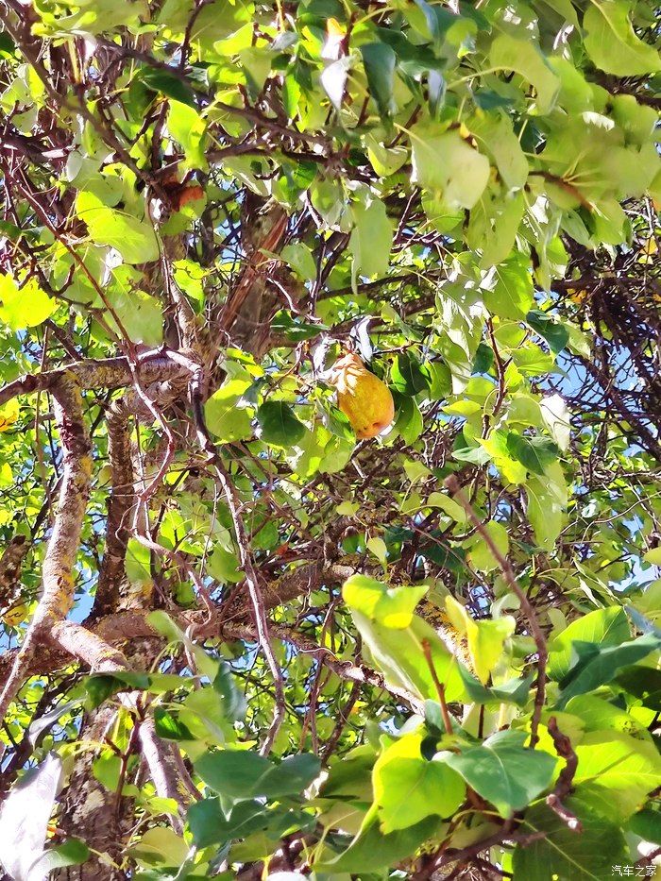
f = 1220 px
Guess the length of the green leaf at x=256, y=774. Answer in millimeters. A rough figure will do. About 74 mm
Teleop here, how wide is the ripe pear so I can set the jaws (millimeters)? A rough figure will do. About 58 mm
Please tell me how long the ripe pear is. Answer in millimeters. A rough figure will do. About 94 mm
